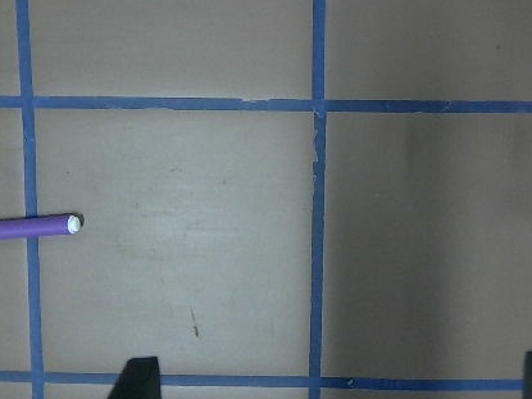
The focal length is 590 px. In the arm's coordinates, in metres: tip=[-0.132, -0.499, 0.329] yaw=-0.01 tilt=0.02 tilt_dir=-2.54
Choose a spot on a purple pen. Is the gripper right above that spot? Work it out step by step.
Purple pen: at (50, 225)
Where the gripper would land: (313, 175)
Offset right in the image ≈ -0.217 m
Offset up in the image ≈ -0.038 m
Image right, in the arm's axes = (cos(yaw), sin(yaw)) = (cos(-0.01), sin(-0.01)) = (1.000, -0.010)
Image up, in the arm's axes = (-sin(yaw), cos(yaw)) = (0.010, 1.000)
Move = offset right × image right + offset up × image up = -0.217 × (1.000, -0.010) + (-0.038) × (0.010, 1.000) = (-0.217, -0.036) m
New position = tip + move = (-0.132, -0.499) + (-0.217, -0.036) = (-0.349, -0.535) m
Distance to move = √((-0.217)² + (-0.036)²) = 0.220 m
Lined up (within 0.02 m)? 0.220 ≥ 0.02, so no
